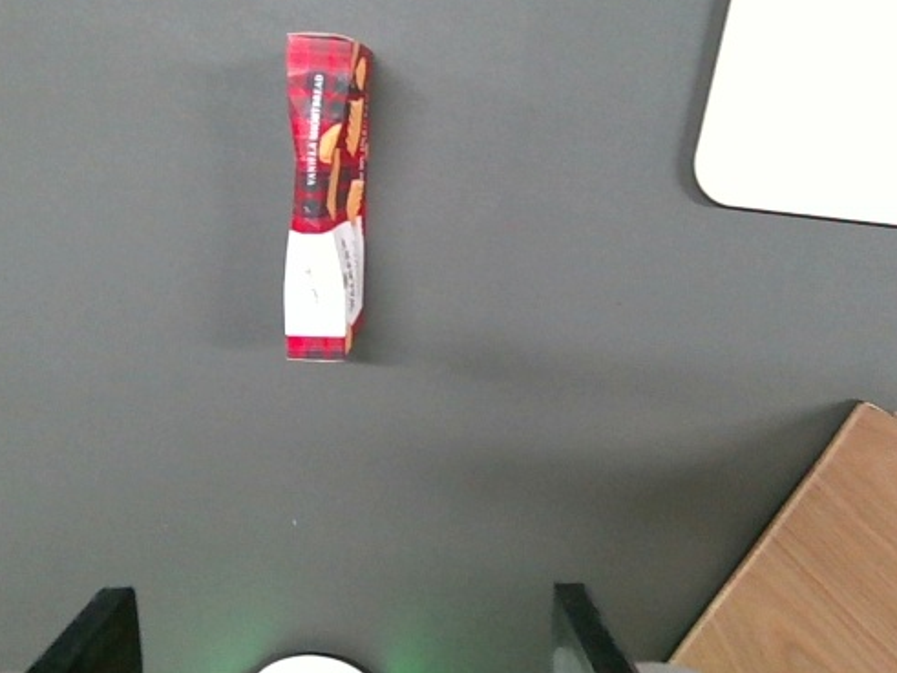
**Does the box at x=327, y=68 sit on the left-hand side of the gripper in this picture? (Y/N)**
Y

**find the forward offset of the box at x=327, y=68 from the fingertips along the gripper's pointing direction
Roughly is fine. Answer in a sentence.**
Looking down the gripper's axis, the fingertips are behind the box at x=327, y=68 by 32 centimetres.

**As viewed from the wrist camera, by how much is the box at x=327, y=68 above or below the gripper's line? Roughly is fine. Answer in a sentence.**
From the hand camera's perspective, the box at x=327, y=68 is offset from the gripper centerline by 19 centimetres up.

